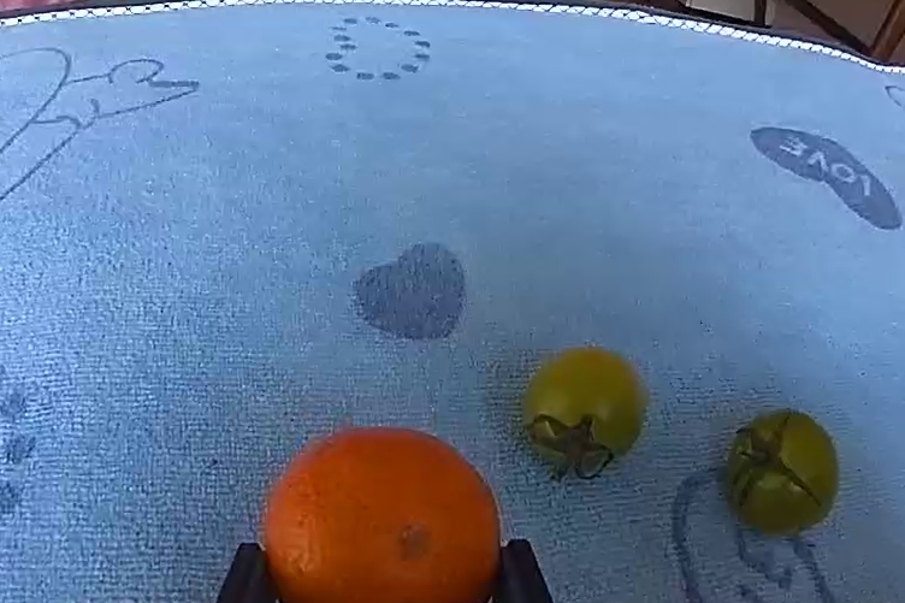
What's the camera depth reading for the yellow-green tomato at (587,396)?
~15.8 centimetres
